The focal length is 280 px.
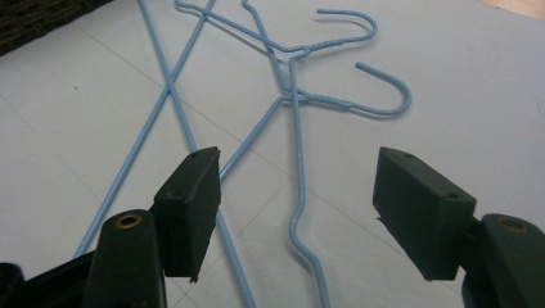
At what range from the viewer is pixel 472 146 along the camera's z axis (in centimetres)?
19.6

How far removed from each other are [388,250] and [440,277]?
9.0 cm

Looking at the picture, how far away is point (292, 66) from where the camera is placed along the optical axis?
24.3 centimetres

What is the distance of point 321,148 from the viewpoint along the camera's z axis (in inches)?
7.80

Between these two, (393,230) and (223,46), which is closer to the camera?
(393,230)

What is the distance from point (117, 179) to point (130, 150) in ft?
0.079

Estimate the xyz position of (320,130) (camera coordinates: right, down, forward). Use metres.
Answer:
(0.037, -0.018, 0.207)

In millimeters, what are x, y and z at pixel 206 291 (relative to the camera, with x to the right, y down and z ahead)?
(-35, 74, 149)

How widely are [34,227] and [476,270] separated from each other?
0.725 ft

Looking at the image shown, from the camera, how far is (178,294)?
148 millimetres

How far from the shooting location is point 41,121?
216 millimetres

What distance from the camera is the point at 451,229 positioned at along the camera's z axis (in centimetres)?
6.9

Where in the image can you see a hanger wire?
(296, 128)

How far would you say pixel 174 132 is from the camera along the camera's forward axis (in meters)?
0.208

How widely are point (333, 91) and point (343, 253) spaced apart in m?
0.129

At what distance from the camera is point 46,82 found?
0.786 ft

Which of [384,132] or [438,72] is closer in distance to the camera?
[384,132]

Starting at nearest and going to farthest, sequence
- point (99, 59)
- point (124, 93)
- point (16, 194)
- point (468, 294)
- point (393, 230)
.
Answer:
point (468, 294), point (393, 230), point (16, 194), point (124, 93), point (99, 59)
